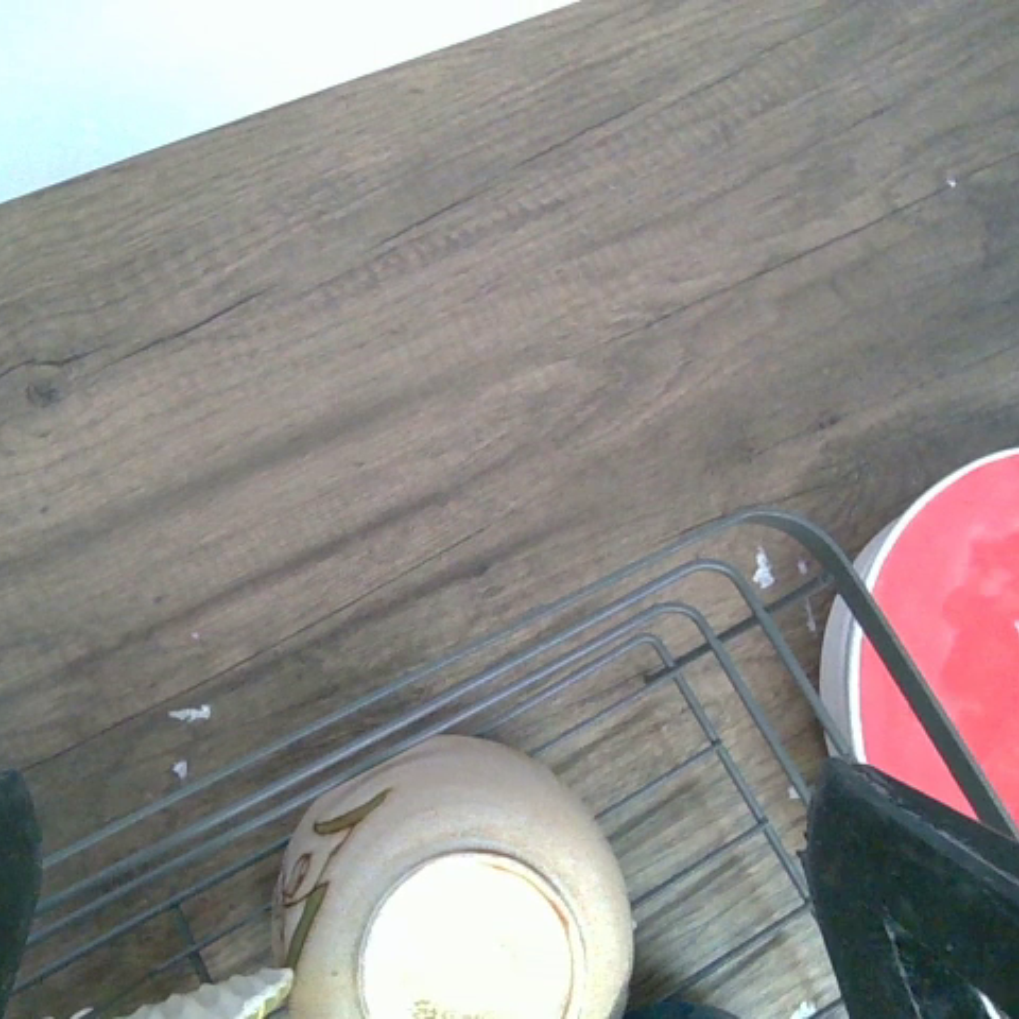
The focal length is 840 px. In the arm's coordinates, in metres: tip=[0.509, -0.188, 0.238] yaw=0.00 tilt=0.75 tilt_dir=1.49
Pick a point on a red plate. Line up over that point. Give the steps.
Red plate: at (981, 572)
Where the gripper would land: (386, 799)
Offset right in the image ~ 0.231 m
Offset up in the image ~ 0.079 m
Image right, in the arm's axes = (cos(yaw), sin(yaw)) = (cos(0.00), sin(0.00)) = (1.000, 0.000)
Image up, in the arm's axes = (-sin(yaw), cos(yaw)) = (0.000, 1.000)
Move = offset right * image right + offset up * image up = 0.231 * (1.000, 0.000) + 0.079 * (0.000, 1.000) = (0.231, 0.079) m
Goal = tip + move = (0.509, -0.188) + (0.231, 0.079) = (0.740, -0.109) m
Distance to move = sqrt(0.231**2 + 0.079**2) = 0.244 m
Lined up to begin with (within 0.02 m)? 0.244 >= 0.02, so no
